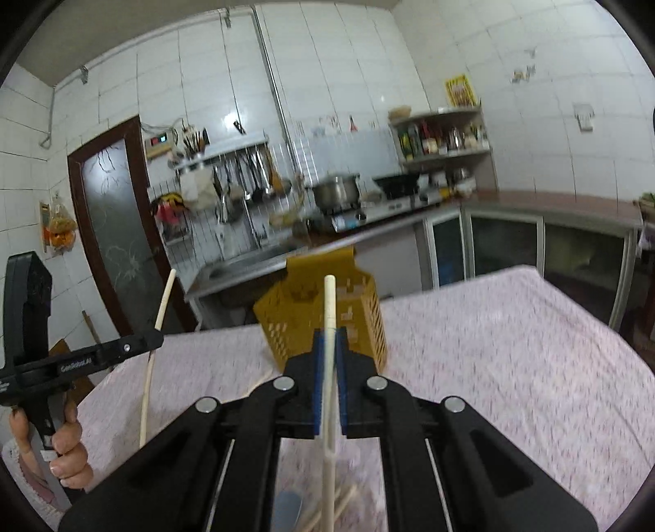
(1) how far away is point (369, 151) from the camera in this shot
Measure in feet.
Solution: 5.5ft
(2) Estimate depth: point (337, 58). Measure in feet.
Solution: 4.7ft
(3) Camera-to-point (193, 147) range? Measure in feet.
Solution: 3.9ft
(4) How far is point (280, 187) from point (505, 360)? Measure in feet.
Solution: 4.6ft
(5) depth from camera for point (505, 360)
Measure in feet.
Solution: 0.8ft
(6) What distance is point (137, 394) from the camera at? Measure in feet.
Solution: 1.1ft
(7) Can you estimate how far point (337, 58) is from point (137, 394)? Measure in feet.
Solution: 7.2ft
